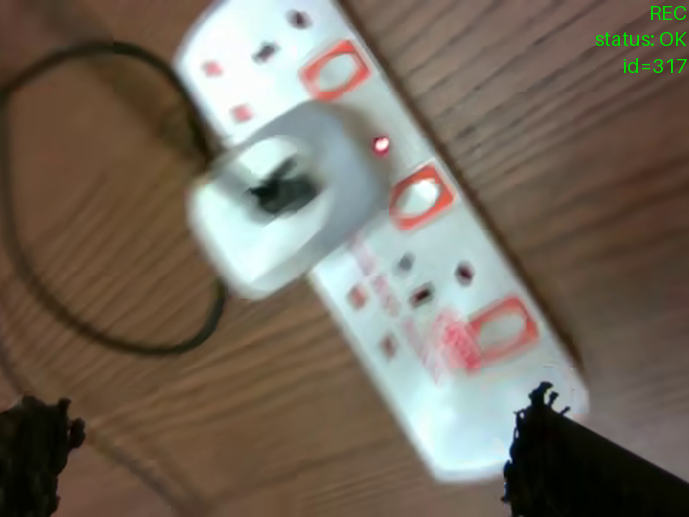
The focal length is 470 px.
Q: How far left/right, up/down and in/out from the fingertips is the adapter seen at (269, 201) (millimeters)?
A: 8 millimeters left, 24 millimeters up, 74 millimeters forward
